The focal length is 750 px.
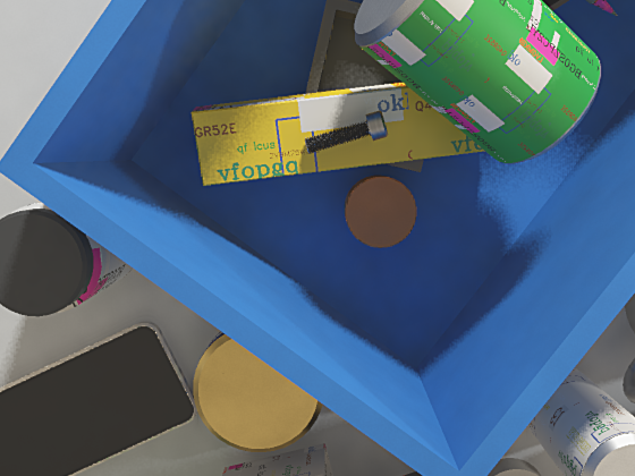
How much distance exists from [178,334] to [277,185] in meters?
0.123

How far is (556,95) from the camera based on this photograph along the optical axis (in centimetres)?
36.0

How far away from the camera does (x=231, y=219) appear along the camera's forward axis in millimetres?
499

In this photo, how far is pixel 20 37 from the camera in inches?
19.30

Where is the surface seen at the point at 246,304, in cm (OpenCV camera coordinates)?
(-3.4, 3.2, 35.8)

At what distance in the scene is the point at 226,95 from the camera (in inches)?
19.29

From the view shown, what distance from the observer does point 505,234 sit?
498 mm

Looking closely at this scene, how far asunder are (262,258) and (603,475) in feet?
0.791

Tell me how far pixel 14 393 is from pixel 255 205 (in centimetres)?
20.7

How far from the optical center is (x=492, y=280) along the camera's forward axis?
0.486 m

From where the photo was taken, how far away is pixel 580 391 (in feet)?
1.479

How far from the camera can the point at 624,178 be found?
40.0 cm

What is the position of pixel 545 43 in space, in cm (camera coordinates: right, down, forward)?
(10.9, -9.2, 35.4)

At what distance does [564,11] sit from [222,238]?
26.3cm

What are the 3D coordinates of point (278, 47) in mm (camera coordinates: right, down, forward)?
(-25, -123, 486)

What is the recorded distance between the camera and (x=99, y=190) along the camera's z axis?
36.4 cm
